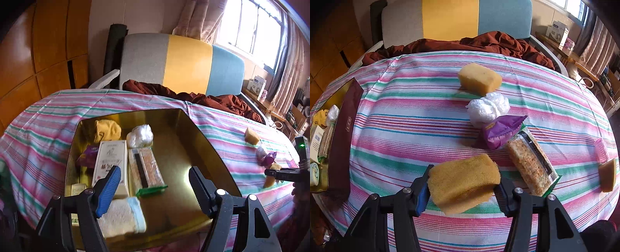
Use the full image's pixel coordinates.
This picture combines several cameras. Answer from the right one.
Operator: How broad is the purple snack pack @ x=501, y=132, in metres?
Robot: My estimate is 0.029 m.
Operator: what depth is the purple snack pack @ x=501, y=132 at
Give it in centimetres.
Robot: About 12.1 cm.
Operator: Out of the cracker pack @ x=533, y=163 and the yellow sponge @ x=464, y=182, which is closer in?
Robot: The yellow sponge sits closer.
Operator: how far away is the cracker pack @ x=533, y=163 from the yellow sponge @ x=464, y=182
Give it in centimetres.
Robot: Best guess: 10.1 cm.
